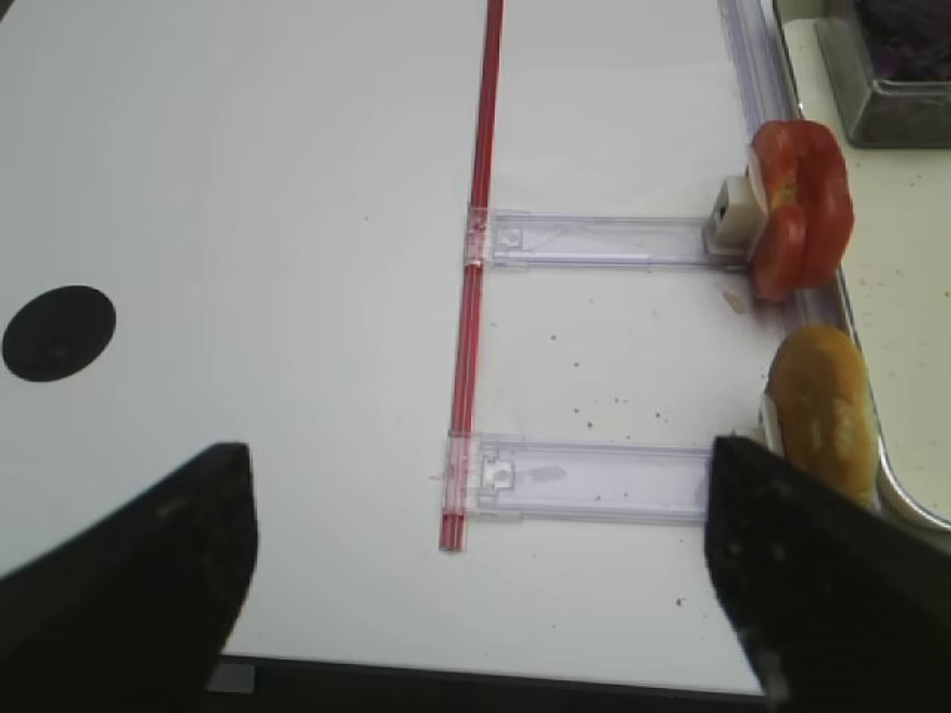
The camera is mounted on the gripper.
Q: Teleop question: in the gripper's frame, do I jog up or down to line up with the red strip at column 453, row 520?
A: Down.
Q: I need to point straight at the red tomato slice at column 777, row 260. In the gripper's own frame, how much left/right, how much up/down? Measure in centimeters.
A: 14.1 cm right and 2.7 cm down.
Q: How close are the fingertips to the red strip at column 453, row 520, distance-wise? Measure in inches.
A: 8.6 in.
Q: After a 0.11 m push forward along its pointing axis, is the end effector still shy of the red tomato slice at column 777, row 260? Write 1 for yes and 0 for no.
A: 1
